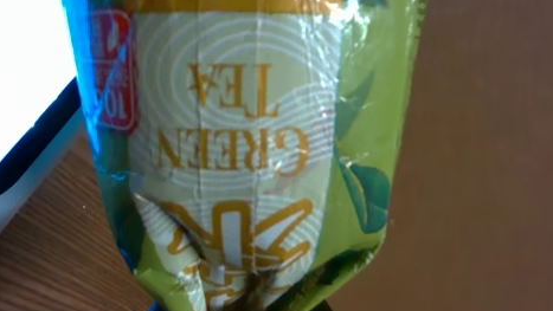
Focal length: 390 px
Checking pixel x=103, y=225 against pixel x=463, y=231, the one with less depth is pixel x=103, y=225.
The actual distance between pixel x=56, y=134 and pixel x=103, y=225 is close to 0.107 m.
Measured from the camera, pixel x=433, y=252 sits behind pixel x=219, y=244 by 0.293 m.
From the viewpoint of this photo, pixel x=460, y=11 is 0.167 m away.
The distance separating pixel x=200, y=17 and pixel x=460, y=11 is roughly 0.153 m.
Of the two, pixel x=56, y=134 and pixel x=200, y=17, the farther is pixel x=56, y=134.
